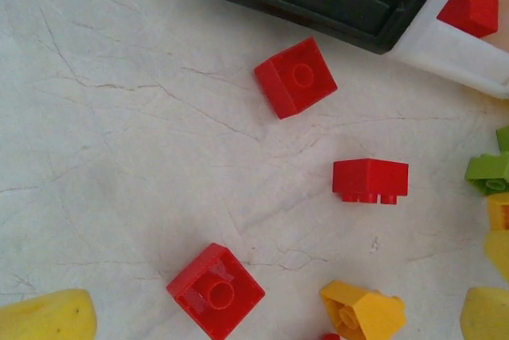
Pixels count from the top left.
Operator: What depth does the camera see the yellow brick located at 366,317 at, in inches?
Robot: About 7.7in.
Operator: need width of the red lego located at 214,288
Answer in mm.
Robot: About 31mm.
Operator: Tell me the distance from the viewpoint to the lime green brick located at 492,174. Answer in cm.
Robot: About 26.5cm.
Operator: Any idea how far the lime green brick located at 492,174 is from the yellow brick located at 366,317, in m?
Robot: About 0.150m.
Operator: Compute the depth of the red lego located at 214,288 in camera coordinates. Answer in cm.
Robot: About 17.0cm.
